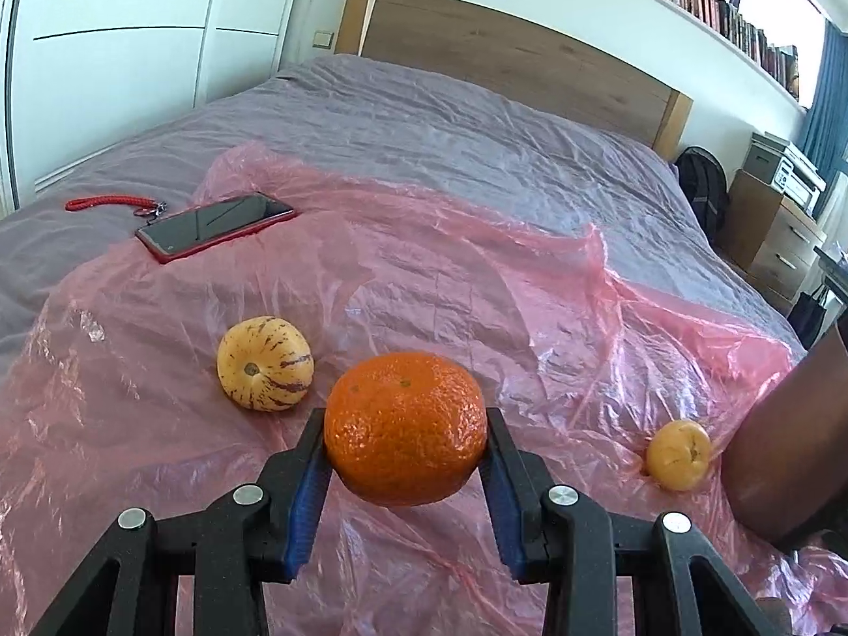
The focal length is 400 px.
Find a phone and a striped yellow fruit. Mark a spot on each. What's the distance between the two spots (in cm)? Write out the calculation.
Phone: at (215, 225), depth ≈ 34.7 cm
Striped yellow fruit: at (264, 363), depth ≈ 19.8 cm
Difference across the image ≈ 15.4 cm
Depth difference = 34.7 - 19.8 = 14.9 cm
Total distance = √(difference across the image² + depth difference²) = √(15.4² + 14.9²) = 21.4 cm
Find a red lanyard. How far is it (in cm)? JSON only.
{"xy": [111, 202], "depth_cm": 33.0}
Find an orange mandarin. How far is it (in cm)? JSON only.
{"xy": [405, 427], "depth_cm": 9.1}
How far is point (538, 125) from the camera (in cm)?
113.8
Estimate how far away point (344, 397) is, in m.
0.099
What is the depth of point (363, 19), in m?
1.301
